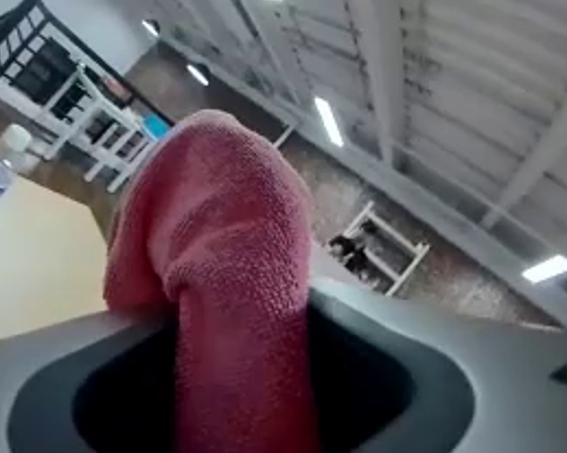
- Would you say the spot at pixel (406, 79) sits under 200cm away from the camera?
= no
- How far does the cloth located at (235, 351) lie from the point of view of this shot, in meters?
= 0.093
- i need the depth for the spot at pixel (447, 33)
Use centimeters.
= 224.6
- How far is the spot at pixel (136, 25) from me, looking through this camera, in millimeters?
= 4095
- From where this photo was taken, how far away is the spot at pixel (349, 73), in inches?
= 151.7
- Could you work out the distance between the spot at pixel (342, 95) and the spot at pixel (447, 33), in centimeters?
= 234.5
